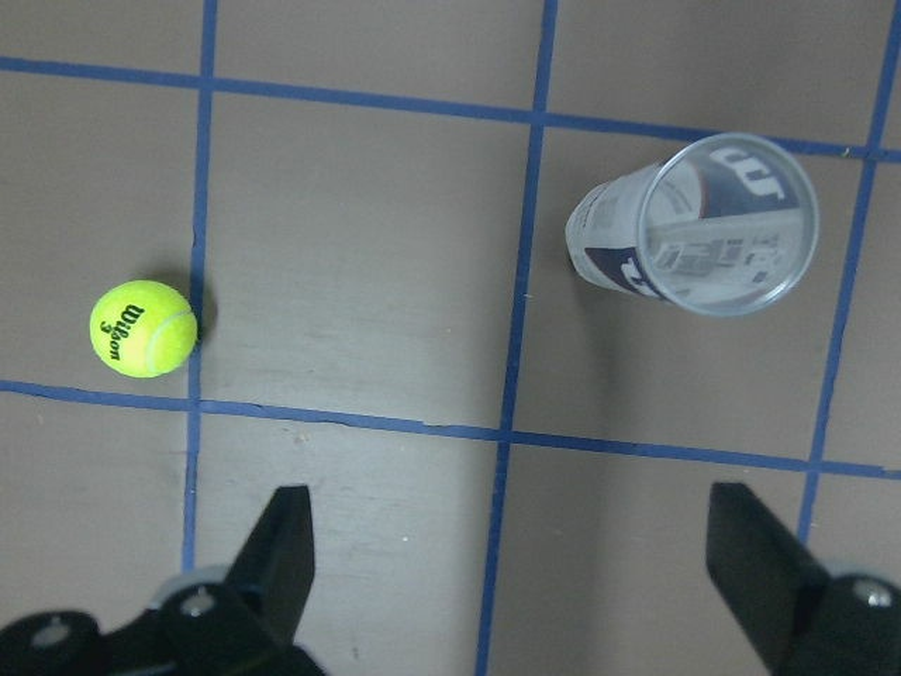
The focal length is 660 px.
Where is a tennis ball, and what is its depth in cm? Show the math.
Pixel: (142, 320)
Edge pixels: (143, 280), (143, 376)
Size in the image = 376 - 280 = 96 px
Physical size ~ 6.4 cm
Distance = focal length * physical size / size in the image = 660 * 6.4 / 96 = 44.0 cm
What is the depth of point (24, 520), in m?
0.510
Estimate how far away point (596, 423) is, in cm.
50.0
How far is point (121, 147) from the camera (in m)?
0.469
